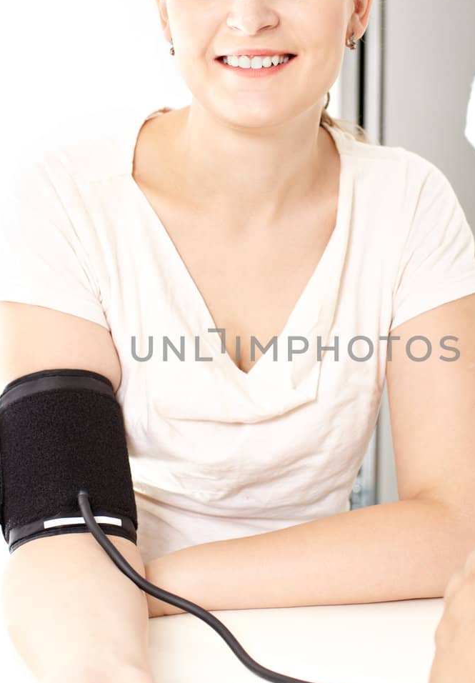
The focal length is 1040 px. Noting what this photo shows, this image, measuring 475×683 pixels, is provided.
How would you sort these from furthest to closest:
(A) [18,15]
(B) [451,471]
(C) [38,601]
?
(A) [18,15]
(B) [451,471]
(C) [38,601]

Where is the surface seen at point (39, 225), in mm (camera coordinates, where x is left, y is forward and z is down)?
(178, 949, -105)

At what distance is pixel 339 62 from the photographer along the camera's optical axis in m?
1.00

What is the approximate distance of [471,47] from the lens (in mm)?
2691

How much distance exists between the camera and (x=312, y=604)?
2.61ft

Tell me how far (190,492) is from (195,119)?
1.19ft

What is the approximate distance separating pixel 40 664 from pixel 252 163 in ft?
1.78

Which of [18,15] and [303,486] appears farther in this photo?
[18,15]

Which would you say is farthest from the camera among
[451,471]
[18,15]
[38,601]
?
[18,15]

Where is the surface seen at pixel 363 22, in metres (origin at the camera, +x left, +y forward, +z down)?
(-0.13, 1.08, -0.33)

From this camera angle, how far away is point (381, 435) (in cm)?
266

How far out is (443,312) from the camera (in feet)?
3.24

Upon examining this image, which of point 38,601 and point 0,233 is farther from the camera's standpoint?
point 0,233

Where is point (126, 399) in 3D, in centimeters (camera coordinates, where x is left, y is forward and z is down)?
(10, 97, 5)

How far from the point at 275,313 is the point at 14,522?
0.35m

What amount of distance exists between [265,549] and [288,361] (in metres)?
0.23

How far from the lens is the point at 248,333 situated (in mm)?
1011

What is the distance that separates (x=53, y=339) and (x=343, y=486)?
0.35 m

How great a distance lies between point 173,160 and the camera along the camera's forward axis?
1.05 meters

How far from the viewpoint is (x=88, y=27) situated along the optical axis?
2.47 m

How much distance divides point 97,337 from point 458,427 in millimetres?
331

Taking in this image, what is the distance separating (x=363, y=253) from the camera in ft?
3.39

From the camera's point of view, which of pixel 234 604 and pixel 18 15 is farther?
pixel 18 15
